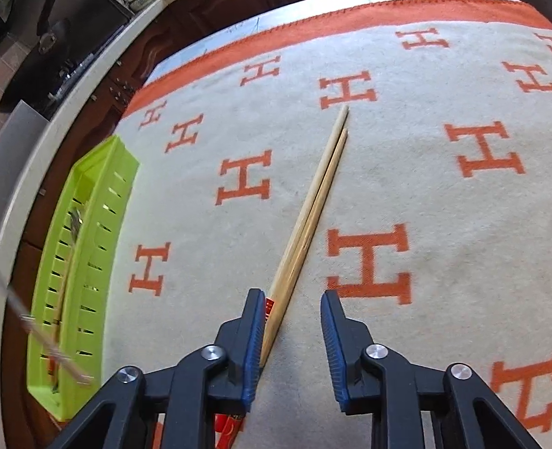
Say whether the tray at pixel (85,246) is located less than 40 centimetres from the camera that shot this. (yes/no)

Yes

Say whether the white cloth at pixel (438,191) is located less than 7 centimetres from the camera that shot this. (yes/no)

No

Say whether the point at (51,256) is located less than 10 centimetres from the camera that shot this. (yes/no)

No

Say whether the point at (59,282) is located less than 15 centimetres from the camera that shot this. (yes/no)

No

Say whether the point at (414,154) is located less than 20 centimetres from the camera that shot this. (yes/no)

Yes

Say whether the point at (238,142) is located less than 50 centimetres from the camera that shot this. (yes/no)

Yes

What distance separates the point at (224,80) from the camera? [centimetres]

Approximately 30.3 centimetres

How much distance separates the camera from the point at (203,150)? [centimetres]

Approximately 25.3 centimetres

